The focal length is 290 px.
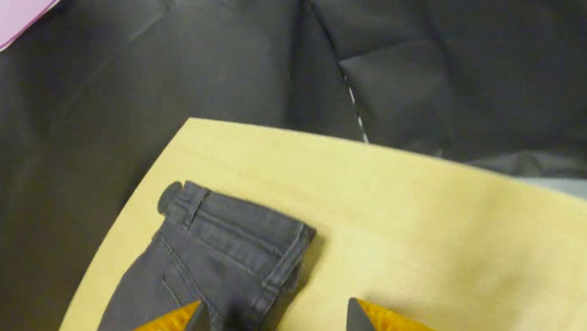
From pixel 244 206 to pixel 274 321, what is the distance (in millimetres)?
114

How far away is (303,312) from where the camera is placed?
16.4cm

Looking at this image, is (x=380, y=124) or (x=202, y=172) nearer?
(x=202, y=172)

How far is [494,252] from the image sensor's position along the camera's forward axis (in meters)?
0.128

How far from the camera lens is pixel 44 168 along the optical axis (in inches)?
12.36

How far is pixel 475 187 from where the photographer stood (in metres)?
0.162

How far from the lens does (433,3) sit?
1.498 feet

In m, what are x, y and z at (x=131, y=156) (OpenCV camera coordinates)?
(-0.295, -0.025, 0.449)

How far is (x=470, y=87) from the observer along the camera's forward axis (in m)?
0.594

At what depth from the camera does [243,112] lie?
0.552 m

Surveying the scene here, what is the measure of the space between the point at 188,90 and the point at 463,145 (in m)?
0.757

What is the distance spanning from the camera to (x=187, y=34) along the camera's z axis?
0.449 metres

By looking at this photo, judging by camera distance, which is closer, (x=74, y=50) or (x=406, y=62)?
(x=74, y=50)

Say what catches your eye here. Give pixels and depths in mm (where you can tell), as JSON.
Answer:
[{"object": "light wooden table", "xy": [455, 247], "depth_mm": 145}, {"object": "dark grey jeans", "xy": [212, 255]}]

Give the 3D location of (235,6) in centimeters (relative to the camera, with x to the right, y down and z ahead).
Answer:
(-10.7, -36.4, 46.6)

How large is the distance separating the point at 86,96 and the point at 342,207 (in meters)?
0.437

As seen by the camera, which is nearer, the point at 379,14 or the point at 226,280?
the point at 226,280

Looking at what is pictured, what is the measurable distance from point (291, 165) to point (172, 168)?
9.64 inches
